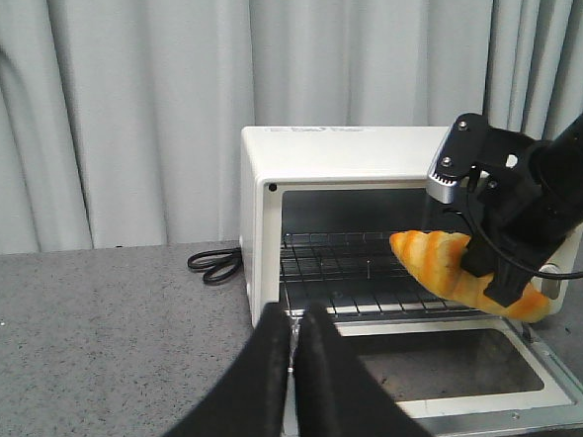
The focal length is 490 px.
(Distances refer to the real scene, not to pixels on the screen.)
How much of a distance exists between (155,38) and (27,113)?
0.643 feet

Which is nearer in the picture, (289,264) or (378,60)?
(289,264)

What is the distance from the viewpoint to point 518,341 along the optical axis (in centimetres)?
51.8

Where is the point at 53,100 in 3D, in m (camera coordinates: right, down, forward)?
(-0.309, -0.154, 0.636)

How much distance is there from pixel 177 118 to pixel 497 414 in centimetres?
52.7

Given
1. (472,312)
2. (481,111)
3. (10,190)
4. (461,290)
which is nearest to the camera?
(461,290)

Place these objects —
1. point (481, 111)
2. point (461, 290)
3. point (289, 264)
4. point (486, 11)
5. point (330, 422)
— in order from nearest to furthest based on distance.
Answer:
point (330, 422) → point (461, 290) → point (289, 264) → point (486, 11) → point (481, 111)

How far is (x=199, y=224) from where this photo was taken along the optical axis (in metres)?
0.756

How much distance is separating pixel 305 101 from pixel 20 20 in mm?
381

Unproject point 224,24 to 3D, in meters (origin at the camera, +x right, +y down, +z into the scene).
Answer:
(-0.089, -0.258, 0.641)

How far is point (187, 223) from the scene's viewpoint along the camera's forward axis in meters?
0.753

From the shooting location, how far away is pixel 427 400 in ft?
1.402

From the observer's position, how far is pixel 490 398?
0.434 metres

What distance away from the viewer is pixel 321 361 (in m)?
0.086

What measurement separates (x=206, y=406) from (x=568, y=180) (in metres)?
0.309

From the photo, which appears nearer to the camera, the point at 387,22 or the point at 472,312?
the point at 472,312

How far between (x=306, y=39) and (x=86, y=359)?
492mm

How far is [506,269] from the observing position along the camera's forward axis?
35.3 cm

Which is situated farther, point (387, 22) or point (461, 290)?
point (387, 22)

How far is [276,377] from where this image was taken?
0.081 m

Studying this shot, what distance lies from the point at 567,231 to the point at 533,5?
54.3 centimetres

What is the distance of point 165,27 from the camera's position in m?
0.636

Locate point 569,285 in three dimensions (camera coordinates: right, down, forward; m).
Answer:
(0.384, 0.092, 0.680)
